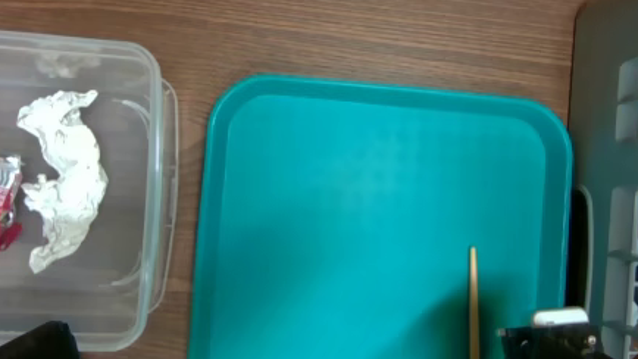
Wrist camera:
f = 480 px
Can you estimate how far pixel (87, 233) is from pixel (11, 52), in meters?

0.147 m

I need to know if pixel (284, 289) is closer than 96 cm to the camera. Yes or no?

yes

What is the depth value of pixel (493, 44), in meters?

0.419 m

